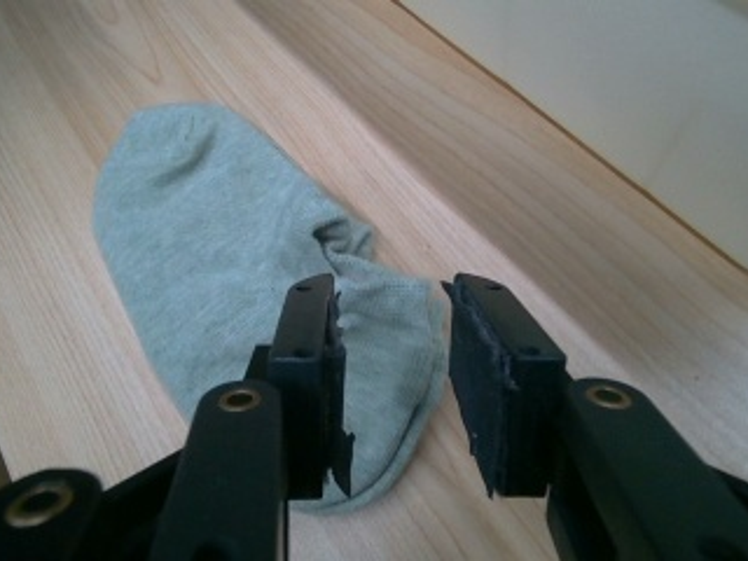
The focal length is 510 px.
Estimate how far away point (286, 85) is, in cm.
20.0
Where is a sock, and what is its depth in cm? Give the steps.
Pixel: (218, 246)
Edge pixels: (176, 401), (343, 208)
Apparent span = sqrt((343 - 176)^2 + (401 - 208)^2) = 255 px
Actual span ≈ 8.2 cm
Depth = focal length * actual span / apparent span = 510 * 8.2 / 255 = 16.4 cm
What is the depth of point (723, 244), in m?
0.138
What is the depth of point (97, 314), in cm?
18.6
